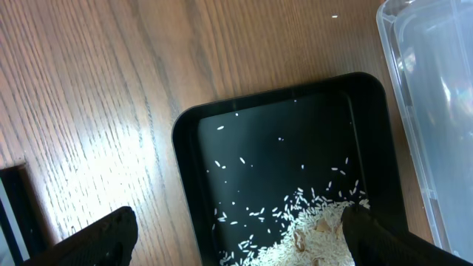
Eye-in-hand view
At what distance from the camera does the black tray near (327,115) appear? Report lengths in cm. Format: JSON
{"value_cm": 24.2}
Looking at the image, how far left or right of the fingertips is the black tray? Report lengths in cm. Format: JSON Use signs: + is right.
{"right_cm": 9.0}
